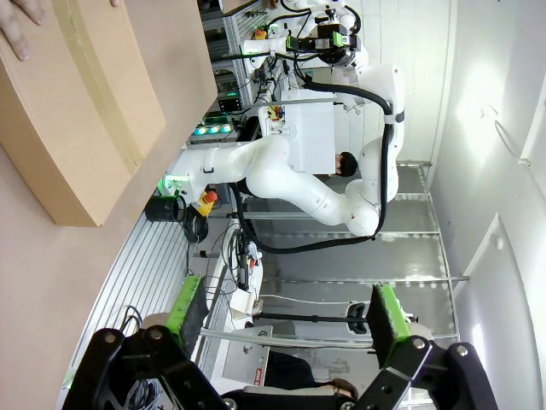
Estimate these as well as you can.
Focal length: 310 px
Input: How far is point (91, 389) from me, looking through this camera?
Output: Estimated at 6.8 centimeters.
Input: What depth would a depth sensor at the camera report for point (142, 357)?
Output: That's 9.0 centimeters.
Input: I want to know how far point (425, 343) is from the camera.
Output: Looks like 9.2 centimeters.
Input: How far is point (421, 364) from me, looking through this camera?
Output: I'd say 8.2 centimeters.
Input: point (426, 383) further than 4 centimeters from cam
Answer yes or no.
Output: yes
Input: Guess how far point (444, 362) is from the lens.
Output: I'd estimate 8.6 centimeters.
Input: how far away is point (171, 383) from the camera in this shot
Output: I'd say 7.6 centimeters.
